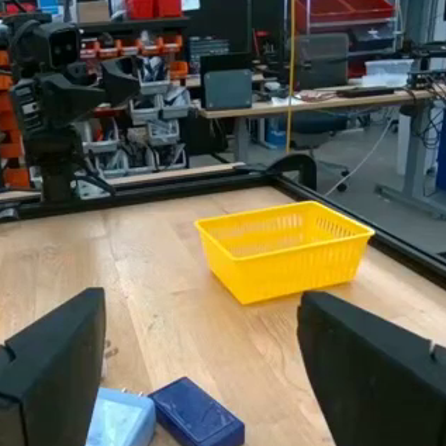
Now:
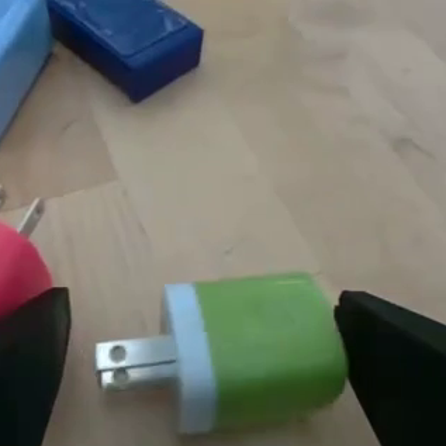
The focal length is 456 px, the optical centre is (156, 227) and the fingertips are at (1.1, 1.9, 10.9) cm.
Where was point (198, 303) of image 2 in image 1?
out of view
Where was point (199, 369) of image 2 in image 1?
out of view
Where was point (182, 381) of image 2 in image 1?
out of view
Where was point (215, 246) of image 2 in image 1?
out of view
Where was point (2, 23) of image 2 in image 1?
[132, 422]
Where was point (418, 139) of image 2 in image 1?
out of view
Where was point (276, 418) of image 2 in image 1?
out of view
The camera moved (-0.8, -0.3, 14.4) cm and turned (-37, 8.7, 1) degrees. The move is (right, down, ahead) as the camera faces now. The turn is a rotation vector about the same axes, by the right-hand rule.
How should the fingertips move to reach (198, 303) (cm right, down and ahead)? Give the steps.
Match in image 1: out of view, so can't triangulate
Estimated depth ≈ 10.1 cm
Right of the camera = (x - centre x) × depth / focal length = (198 - 156) × 10.1 / 456 = 0.9 cm
Down from the camera = (y - centre y) × depth / focal length = (303 - 227) × 10.1 / 456 = 1.7 cm
From the fingertips = (right, down, depth) - fingertips = (0.9, 1.7, 10.1) - (1.1, 1.9, 10.9) = (-0.2, -0.2, -0.8) cm
Between the fingers? yes
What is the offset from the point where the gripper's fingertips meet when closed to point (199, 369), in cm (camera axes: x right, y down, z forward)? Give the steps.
Match in image 1: out of view, so can't triangulate
Estimated depth ≈ 9.3 cm
Right of the camera = (x - centre x) × depth / focal length = (199 - 156) × 9.3 / 456 = 0.9 cm
Down from the camera = (y - centre y) × depth / focal length = (369 - 227) × 9.3 / 456 = 2.9 cm
From the fingertips = (right, down, depth) - fingertips = (0.9, 2.9, 9.3) - (1.1, 1.9, 10.9) = (-0.2, 1.0, -1.6) cm
Between the fingers? yes
